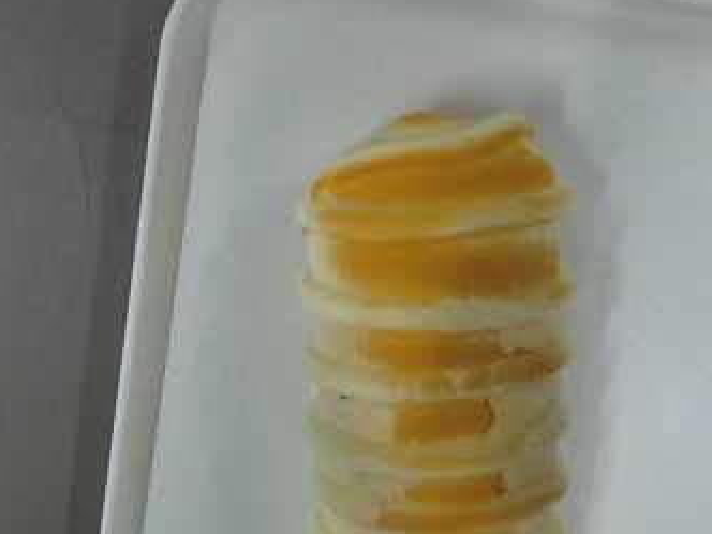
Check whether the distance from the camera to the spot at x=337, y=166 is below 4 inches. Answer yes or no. No
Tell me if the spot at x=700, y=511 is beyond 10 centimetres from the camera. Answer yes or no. Yes
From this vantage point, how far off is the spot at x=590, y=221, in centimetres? 27 centimetres
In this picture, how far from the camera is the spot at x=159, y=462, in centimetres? 28 centimetres
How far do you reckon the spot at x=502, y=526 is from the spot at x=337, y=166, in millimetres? 96 millimetres
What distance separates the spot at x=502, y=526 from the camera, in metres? 0.25 metres
